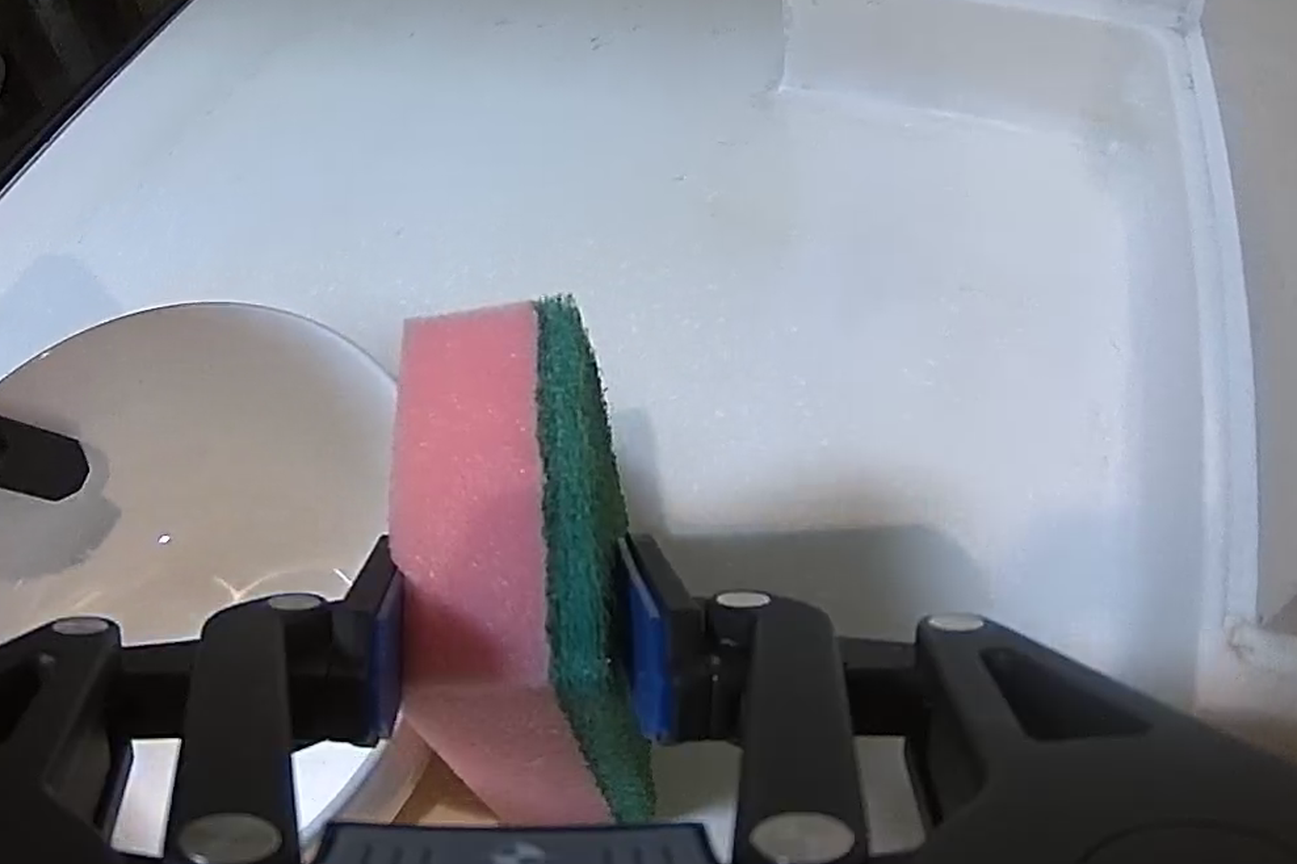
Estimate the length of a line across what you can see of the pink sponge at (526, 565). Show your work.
Actual span ≈ 2.5 cm
Edge pixels: (404, 578), (607, 557)
Apparent span = √((607 - 404)² + (578 - 557)²) = 204 px
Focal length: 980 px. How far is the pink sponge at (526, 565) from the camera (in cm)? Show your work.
Distance = focal length · actual span / apparent span = 980 · 2.5 / 204 = 12.0 cm
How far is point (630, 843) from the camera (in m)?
0.056
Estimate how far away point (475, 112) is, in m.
0.380
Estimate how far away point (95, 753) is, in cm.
7.1
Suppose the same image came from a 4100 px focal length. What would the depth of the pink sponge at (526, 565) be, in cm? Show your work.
Distance = focal length · actual span / apparent span = 4100 · 2.5 / 204 = 50.2 cm
